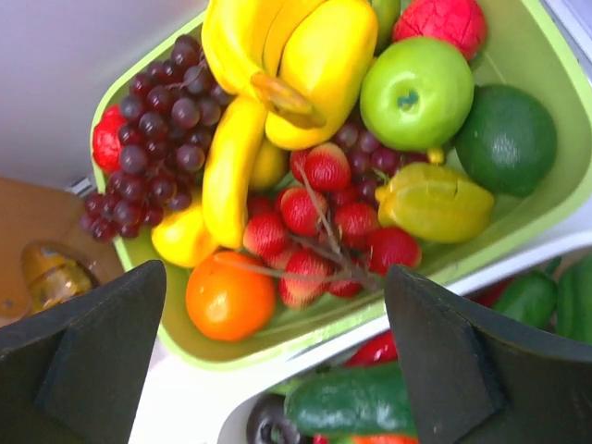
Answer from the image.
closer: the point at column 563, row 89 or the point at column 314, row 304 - the point at column 563, row 89
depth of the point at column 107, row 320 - 4 inches
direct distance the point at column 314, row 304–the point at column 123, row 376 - 10 inches
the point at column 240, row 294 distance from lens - 13 inches
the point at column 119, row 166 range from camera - 12 inches
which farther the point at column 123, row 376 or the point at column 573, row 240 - the point at column 573, row 240
